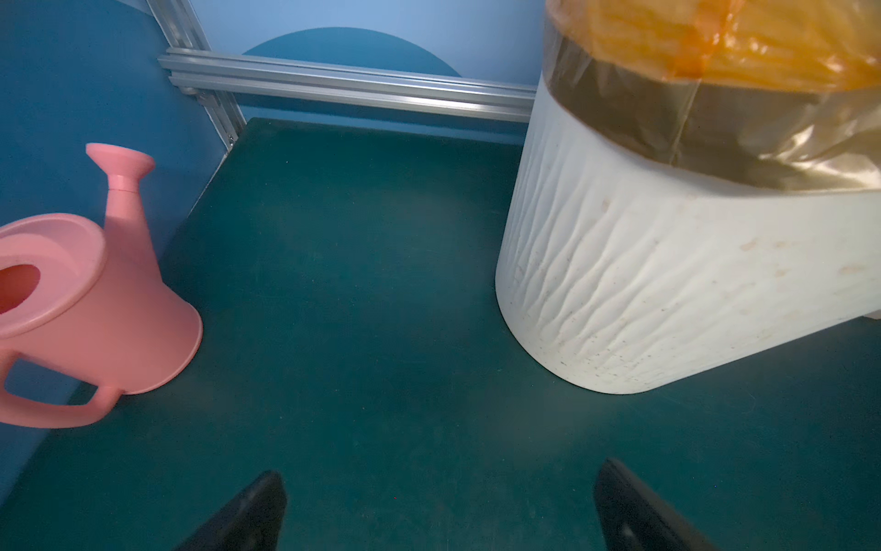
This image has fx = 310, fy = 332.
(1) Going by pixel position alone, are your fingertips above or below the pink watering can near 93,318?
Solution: below
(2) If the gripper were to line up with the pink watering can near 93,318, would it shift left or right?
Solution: left
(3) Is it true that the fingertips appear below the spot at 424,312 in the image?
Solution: yes
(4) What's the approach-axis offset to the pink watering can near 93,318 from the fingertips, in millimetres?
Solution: 126
